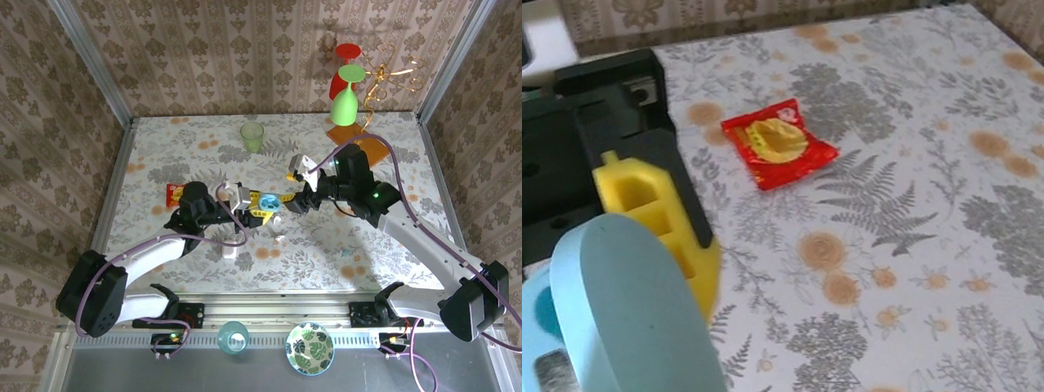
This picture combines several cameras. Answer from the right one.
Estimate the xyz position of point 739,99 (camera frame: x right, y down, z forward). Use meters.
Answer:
(-0.050, -0.109, 0.588)

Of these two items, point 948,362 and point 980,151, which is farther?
point 980,151

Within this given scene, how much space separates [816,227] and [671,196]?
325 millimetres

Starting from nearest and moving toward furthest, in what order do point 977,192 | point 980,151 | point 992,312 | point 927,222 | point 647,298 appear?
point 647,298, point 992,312, point 927,222, point 977,192, point 980,151

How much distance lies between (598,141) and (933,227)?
1.244ft

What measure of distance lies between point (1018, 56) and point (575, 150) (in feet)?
2.17

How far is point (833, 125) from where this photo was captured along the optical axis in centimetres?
56.5

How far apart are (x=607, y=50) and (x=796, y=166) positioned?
0.38m

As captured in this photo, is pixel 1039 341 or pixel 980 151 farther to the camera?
pixel 980 151

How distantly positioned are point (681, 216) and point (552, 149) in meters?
0.05

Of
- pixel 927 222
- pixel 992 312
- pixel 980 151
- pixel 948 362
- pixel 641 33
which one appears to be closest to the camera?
pixel 948 362

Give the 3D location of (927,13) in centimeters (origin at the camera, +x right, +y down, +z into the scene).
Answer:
(20.3, -25.6, 74.8)

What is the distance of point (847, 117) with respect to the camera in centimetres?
57.6

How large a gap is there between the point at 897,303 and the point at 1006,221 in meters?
0.15

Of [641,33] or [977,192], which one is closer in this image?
[977,192]

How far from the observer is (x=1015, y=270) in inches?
17.55

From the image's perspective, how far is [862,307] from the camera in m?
0.41

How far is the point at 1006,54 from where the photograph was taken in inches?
27.04

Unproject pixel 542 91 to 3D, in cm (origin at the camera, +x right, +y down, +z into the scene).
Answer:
(-7.5, -3.2, 15.7)

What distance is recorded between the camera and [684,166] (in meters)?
0.15

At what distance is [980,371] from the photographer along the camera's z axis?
0.38 metres

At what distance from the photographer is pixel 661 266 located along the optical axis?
0.397 feet

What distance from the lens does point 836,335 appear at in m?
0.39
